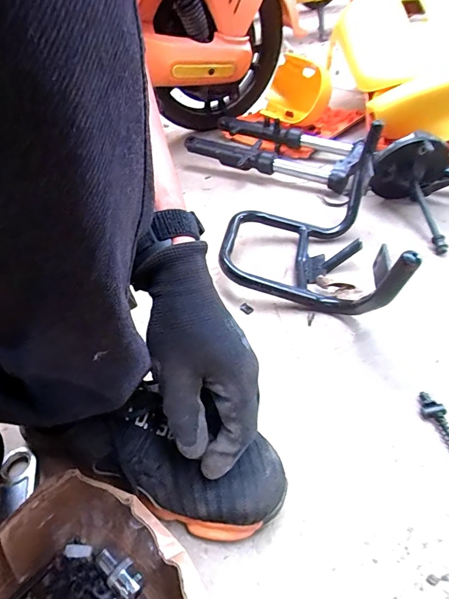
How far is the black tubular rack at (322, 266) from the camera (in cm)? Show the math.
Edges: (219, 254), (375, 149)
True size ≈ 26.1 cm
Size in pixels = √((375 − 219)² + (254 − 149)²) = 188 px
Focal length ≈ 380 px
Depth = focal length × true size ÷ size in pixels = 380 × 26.1 ÷ 188 = 52.8 cm
